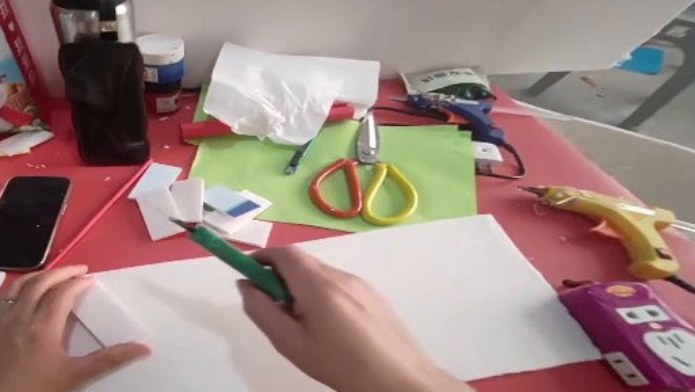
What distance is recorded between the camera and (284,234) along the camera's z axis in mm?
420

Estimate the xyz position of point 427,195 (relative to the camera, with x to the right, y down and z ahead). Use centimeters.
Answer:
(7.6, 0.0, 51.2)

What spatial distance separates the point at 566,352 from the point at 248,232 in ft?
0.89

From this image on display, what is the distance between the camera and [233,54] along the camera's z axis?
0.51m

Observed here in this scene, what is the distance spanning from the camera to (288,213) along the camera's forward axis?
0.44 m

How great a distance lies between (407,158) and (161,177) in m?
0.28

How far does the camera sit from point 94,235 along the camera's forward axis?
1.161 feet

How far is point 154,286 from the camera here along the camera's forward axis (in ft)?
1.10

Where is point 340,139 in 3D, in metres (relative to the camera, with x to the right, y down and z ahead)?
(-0.009, -0.088, 0.543)

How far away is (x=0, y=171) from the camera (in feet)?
1.22

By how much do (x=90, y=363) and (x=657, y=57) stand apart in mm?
2146

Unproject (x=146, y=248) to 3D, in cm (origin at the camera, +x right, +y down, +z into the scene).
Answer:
(-18.1, 6.5, 36.5)

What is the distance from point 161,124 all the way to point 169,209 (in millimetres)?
189

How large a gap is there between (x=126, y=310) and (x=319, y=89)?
40.0cm

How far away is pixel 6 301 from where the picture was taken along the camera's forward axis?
24.5 cm

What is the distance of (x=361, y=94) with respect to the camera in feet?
1.88

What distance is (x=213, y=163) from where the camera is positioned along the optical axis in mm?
472

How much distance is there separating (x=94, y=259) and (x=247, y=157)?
0.24 m
